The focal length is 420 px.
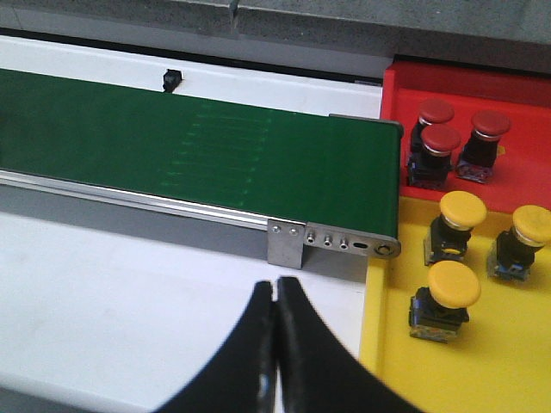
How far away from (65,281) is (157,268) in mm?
85

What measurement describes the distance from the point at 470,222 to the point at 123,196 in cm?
30.2

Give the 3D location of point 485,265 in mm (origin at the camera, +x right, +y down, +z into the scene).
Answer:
(205, 66, 412)

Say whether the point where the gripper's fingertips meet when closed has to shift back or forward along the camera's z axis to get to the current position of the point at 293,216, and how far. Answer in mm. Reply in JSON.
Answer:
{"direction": "forward", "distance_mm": 249}

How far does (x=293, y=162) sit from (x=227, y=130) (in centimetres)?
8.2

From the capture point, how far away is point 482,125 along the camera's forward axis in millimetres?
432

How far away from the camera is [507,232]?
1.259 feet

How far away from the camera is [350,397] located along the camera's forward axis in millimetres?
63

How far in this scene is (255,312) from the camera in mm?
92

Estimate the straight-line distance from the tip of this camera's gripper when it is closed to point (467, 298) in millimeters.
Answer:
237

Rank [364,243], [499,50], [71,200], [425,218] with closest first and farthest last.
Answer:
[364,243], [425,218], [71,200], [499,50]

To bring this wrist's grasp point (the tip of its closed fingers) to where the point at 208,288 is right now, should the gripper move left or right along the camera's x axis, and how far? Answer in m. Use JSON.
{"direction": "left", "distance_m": 0.063}

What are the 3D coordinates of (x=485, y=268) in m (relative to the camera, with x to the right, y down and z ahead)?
(0.204, 0.069, 0.410)

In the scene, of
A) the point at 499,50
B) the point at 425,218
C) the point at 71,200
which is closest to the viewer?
the point at 425,218

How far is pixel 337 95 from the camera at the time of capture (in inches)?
23.61

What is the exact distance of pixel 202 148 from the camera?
42.1cm

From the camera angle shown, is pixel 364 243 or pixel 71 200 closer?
pixel 364 243

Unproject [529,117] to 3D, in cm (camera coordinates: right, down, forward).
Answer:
(33.7, -10.4, 56.1)

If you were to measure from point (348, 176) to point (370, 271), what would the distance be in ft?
0.291

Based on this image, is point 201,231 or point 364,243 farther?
point 201,231

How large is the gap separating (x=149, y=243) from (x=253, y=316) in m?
0.363

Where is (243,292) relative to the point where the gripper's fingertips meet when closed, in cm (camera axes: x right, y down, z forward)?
(-3.1, 5.7, 27.9)

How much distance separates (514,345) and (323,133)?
25.4 cm

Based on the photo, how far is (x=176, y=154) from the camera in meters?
0.416

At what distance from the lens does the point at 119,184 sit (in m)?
0.390

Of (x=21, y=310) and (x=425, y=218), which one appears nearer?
(x=21, y=310)

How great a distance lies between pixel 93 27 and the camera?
662 mm
